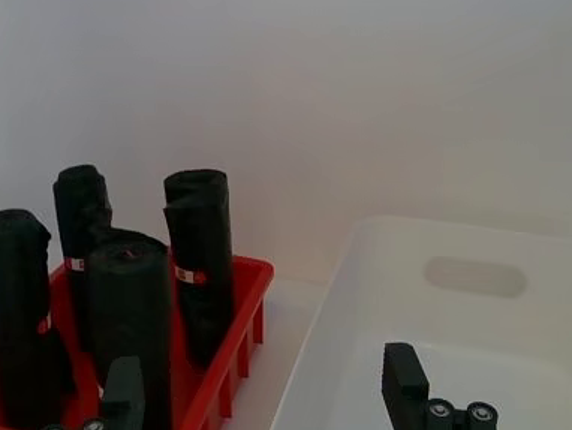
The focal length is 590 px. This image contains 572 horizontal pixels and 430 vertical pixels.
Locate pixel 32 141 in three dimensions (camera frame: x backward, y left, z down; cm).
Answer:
(-63.7, 28.3, -8.2)

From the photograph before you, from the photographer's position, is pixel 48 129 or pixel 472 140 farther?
pixel 48 129

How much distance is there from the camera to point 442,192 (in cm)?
54.8

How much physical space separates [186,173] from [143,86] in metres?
0.182

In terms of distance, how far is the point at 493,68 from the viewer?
0.492 meters

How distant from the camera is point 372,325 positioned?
51.6 centimetres

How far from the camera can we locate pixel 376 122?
53.6 cm

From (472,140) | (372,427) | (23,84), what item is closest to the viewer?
(372,427)

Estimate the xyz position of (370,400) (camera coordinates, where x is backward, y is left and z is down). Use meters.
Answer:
(-0.456, -0.063, 0.140)

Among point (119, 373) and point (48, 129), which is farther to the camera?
point (48, 129)

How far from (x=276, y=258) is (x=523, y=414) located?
0.274 m

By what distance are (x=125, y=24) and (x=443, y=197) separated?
344mm

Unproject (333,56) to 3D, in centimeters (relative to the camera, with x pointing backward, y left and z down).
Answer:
(-52.0, -4.1, -14.1)

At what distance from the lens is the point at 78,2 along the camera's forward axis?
55.7 centimetres

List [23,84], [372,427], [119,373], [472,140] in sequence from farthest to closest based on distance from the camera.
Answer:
1. [23,84]
2. [472,140]
3. [372,427]
4. [119,373]

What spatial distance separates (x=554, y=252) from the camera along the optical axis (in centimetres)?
46.6

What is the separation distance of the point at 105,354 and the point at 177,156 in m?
0.302

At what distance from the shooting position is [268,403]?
460mm

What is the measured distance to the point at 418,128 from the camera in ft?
1.735

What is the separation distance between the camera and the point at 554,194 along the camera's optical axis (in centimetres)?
52.4

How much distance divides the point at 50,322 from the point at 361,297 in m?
0.245

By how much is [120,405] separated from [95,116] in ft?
1.658

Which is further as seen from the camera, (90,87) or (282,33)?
(90,87)
